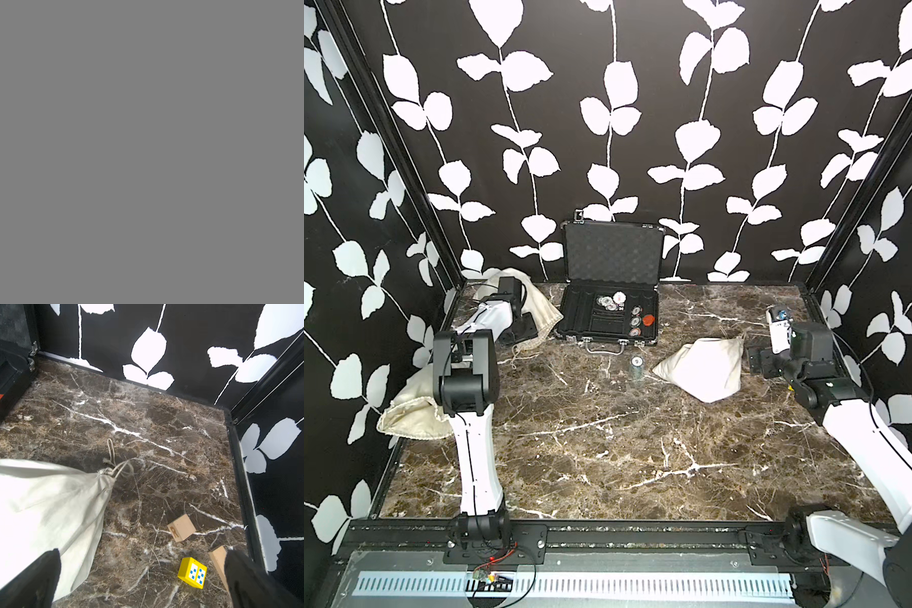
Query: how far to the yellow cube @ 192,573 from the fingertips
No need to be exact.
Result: Approx. 200mm
